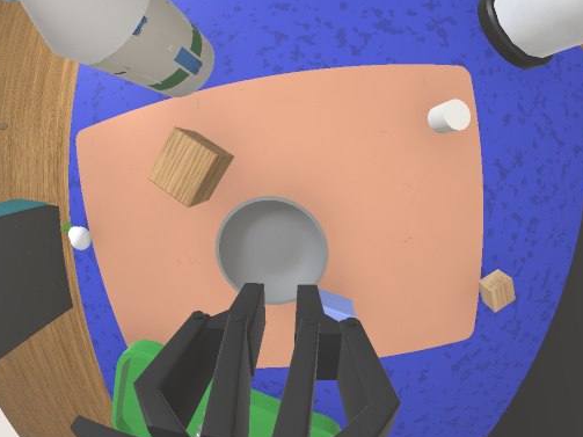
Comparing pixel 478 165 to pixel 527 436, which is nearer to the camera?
pixel 478 165

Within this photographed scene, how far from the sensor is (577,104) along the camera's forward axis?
18.0cm

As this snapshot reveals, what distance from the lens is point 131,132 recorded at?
0.224 meters

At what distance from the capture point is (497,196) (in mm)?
210

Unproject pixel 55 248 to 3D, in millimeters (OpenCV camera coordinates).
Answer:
(-1303, 162, 1195)

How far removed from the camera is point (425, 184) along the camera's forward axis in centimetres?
21.4

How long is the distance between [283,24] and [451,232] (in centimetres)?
22.5

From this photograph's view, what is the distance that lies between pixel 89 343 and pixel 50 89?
5.043 feet

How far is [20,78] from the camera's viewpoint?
1.090 m

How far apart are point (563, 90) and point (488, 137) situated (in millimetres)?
130

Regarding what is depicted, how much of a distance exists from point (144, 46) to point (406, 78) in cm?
18.9

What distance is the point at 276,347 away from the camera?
0.253 meters

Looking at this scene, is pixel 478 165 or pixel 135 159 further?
pixel 135 159

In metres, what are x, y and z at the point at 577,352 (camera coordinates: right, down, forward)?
(0.480, 0.228, 0.268)

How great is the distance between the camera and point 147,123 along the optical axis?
22.2 cm

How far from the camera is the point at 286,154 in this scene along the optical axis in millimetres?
219

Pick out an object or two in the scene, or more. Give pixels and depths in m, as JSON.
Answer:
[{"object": "bottle", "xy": [104, 15], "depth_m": 0.085}, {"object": "bulb", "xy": [78, 235], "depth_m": 0.227}, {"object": "bowl", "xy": [271, 247], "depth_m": 0.230}, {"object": "block", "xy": [189, 167], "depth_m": 0.183}, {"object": "cap", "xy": [449, 116], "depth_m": 0.173}]

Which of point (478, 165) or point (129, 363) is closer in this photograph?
point (478, 165)
